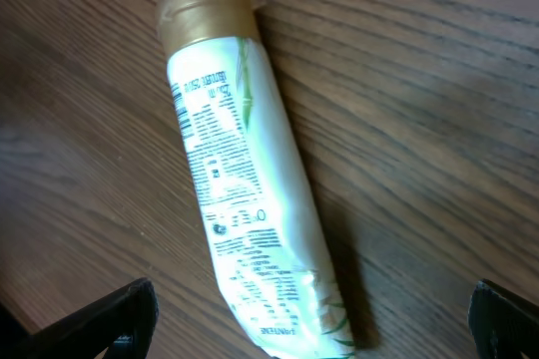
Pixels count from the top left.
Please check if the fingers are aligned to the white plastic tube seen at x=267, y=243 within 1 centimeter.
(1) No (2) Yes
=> (1)
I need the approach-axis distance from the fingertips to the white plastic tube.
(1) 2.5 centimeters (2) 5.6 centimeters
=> (2)
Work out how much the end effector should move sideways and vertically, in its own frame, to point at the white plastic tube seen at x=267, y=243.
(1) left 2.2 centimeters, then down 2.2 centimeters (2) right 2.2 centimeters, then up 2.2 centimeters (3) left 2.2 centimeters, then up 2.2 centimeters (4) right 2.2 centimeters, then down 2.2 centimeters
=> (1)
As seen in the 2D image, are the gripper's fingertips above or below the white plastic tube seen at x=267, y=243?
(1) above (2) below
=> (2)
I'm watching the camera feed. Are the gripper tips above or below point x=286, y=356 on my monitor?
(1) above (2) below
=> (1)
